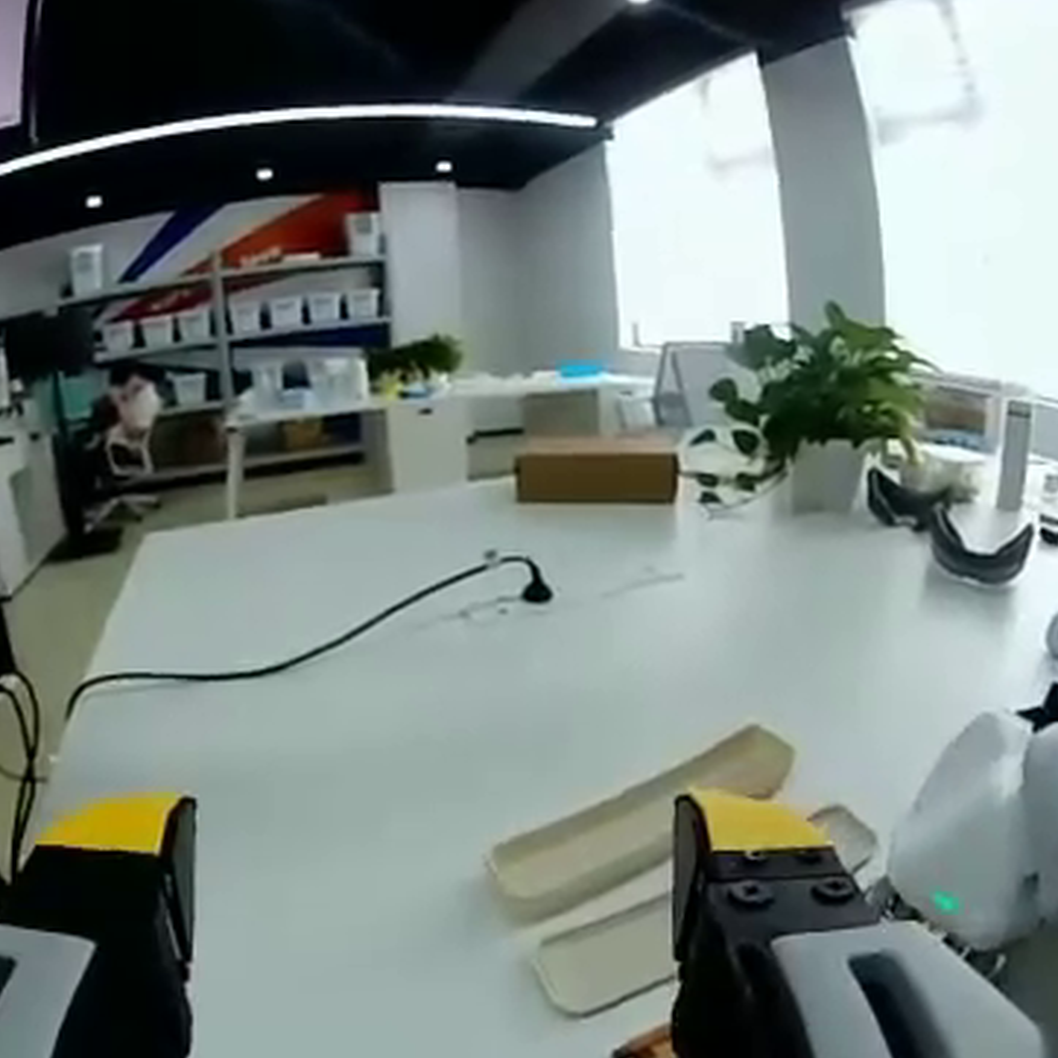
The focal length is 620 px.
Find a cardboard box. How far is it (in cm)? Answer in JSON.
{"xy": [559, 469], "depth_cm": 111.9}
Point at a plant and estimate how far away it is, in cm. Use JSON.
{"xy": [840, 381], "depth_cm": 93.7}
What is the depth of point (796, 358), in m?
1.037
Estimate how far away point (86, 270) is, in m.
5.140
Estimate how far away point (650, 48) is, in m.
3.098
